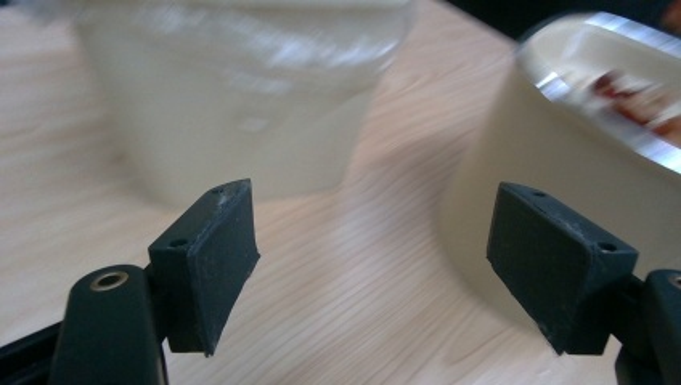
quick check: the spot at pixel (474, 230) or the spot at pixel (548, 210) closer to cam? the spot at pixel (548, 210)
Say how far the spot at pixel (474, 230) is from the spot at pixel (548, 210). Roughly is fine. Write numbers in words. one hundred twenty-eight millimetres
how far away is the spot at pixel (0, 201) from the camera in this shot
Roughly is fine. Write numbers in words. two hundred three millimetres
Guess how far the spot at pixel (676, 214) is from the lens. Roughly is fine. Write numbers in words. one hundred twenty-five millimetres
Compare the spot at pixel (18, 210) with the spot at pixel (211, 247): which one is closer to the camera? the spot at pixel (211, 247)
Does the gap between the lens and the spot at pixel (336, 206) exceed 100 millimetres? Answer yes or no. yes
Estimate how far the spot at pixel (336, 206) lies from the spot at pixel (211, 247) in the physical scene. Roughly is fine. Write numbers in words. one hundred seventy-nine millimetres
Report the point-to-point distance between the spot at pixel (676, 214) and the spot at pixel (0, 201). Roughly is fine. Write numbers in words. three hundred thirty-one millimetres
